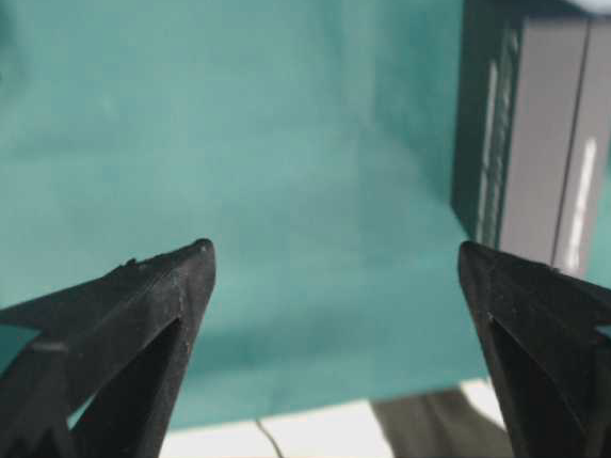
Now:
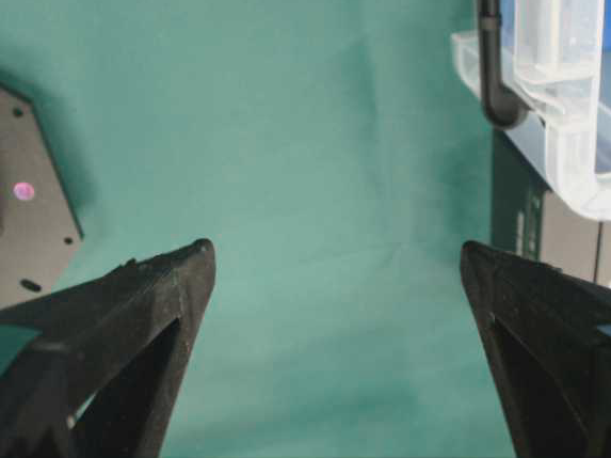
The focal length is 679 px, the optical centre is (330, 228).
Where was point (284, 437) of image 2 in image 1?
[227, 341]
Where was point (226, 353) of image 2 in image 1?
[165, 241]
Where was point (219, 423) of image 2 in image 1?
hidden
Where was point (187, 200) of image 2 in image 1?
[122, 51]
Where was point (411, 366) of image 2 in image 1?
[367, 263]
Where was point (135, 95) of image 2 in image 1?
out of view
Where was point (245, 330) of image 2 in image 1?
[187, 213]
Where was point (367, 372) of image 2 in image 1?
[319, 268]
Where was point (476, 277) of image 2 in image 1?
on the gripper
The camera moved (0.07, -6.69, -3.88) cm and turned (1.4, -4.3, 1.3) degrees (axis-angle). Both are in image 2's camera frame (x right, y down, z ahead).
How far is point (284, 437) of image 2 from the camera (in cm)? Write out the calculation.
In image 1: (227, 341)
Lens distortion: small
Without the rotation = (227, 341) rotated by (-1.4, 4.3, -1.3) degrees = (281, 359)
Disparity in y = 359 − 437 = -78 px
Pixels from centre = 359 − 228 = 131 px
Depth = (focal length × move down − pixels from centre × move ahead) ÷ disparity = (679 × (-6.69) − 131 × (-3.88)) ÷ (-78) = (-4542.51 − (-508.28)) ÷ (-78) = -4034.23 ÷ (-78) = 51.7 cm
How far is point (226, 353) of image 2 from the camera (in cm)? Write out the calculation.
In image 1: (165, 241)
Lens distortion: small
Without the rotation = (165, 241) rotated by (-1.4, 4.3, -1.3) degrees = (219, 260)
Disparity in y = 260 − 353 = -93 px
Pixels from centre = 260 − 228 = 32 px
Depth = (focal length × move down − pixels from centre × move ahead) ÷ disparity = (679 × (-6.69) − 32 × (-3.88)) ÷ (-93) = (-4542.51 − (-124.16)) ÷ (-93) = -4418.35 ÷ (-93) = 47.5 cm
